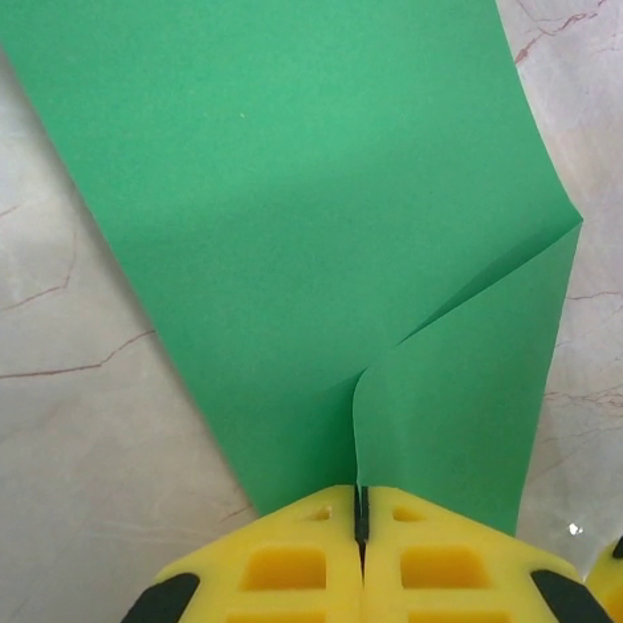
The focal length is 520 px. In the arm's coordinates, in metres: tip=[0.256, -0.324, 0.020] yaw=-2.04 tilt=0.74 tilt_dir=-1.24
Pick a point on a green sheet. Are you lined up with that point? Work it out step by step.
Green sheet: pixel (320, 186)
Where the gripper would land if it went straight down: (350, 510)
Offset right in the picture ~ -0.007 m
Offset up in the picture ~ 0.059 m
Picture right, in the arm's axes = (cos(yaw), sin(yaw)) = (cos(-2.04), sin(-2.04)) = (-0.452, -0.892)
Picture up, in the arm's axes = (-sin(yaw), cos(yaw)) = (0.892, -0.452)
Move = offset right * picture right + offset up * picture up = -0.007 * (-0.452, -0.892) + 0.059 * (0.892, -0.452) = (0.056, -0.020) m
Target = tip + move = (0.256, -0.324) + (0.056, -0.020) = (0.312, -0.344) m
Distance to move = sqrt(0.056**2 + (-0.020)**2) = 0.059 m
Lined up (within 0.02 m)? 0.059 >= 0.02, so no
